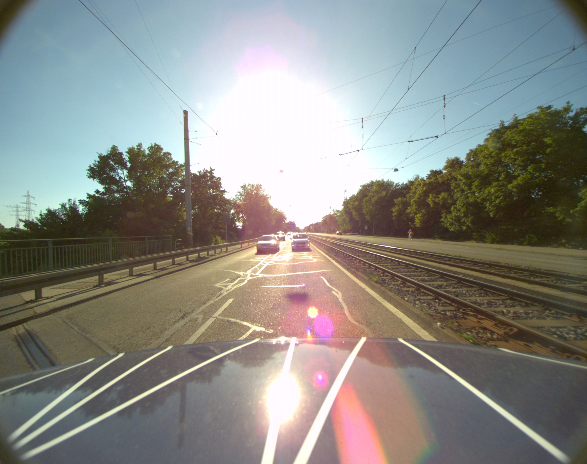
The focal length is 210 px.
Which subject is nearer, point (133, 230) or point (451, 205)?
point (133, 230)

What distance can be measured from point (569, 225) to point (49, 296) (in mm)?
28858

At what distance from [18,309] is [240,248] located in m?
16.8

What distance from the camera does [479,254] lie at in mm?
15527

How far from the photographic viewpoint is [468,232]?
24749mm

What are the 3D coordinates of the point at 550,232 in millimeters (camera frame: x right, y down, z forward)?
(20239, -114, 16307)

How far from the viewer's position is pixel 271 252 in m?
17.9

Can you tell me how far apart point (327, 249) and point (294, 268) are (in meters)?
10.3

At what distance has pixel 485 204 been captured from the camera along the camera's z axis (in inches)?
819

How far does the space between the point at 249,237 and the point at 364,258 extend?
38.4m

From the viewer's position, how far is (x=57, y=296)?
5.64m

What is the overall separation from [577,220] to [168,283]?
24.5 meters

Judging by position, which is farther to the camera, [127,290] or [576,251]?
[576,251]

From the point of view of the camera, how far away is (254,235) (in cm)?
6132

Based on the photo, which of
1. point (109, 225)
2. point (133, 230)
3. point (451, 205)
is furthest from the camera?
point (451, 205)

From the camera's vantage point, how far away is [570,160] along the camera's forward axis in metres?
16.6

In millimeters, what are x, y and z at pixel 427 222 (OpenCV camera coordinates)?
(20956, -1835, 32602)

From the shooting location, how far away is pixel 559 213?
590 inches

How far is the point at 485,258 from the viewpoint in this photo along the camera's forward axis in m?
13.2

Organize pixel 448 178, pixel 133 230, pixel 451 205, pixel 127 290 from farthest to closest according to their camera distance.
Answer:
pixel 448 178
pixel 451 205
pixel 133 230
pixel 127 290

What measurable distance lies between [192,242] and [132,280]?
1284cm

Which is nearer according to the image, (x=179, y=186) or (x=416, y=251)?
(x=416, y=251)

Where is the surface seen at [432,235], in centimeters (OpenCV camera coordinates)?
(2206, 11, 3288)
